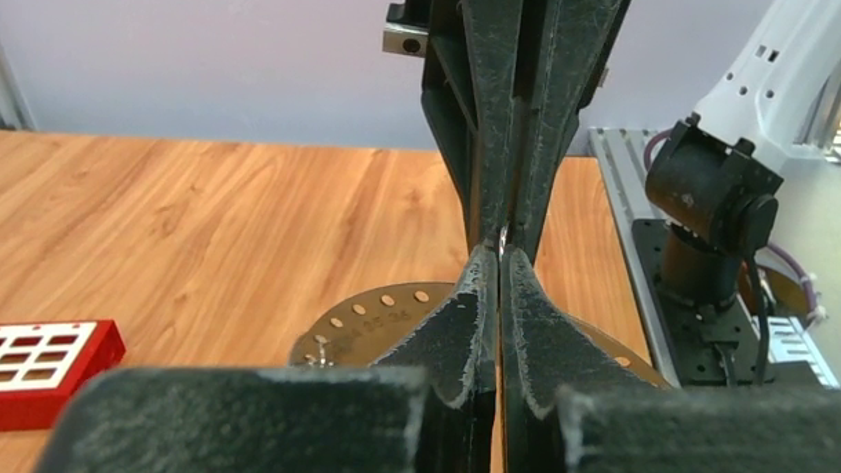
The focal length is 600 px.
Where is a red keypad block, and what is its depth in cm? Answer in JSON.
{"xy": [8, 371], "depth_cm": 36.5}
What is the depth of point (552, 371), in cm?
7.4
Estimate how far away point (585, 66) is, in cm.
15.5
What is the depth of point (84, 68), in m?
0.71
